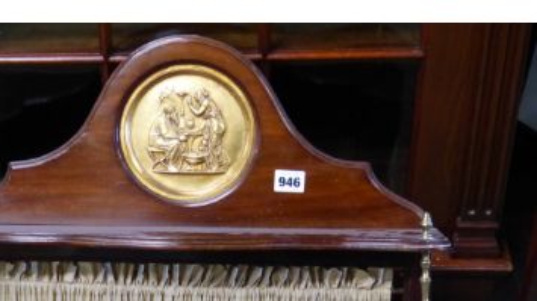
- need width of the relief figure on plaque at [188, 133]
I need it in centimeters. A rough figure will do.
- That'd be about 9 cm.
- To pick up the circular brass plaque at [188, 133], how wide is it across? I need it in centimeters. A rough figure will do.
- Maybe 16 cm.
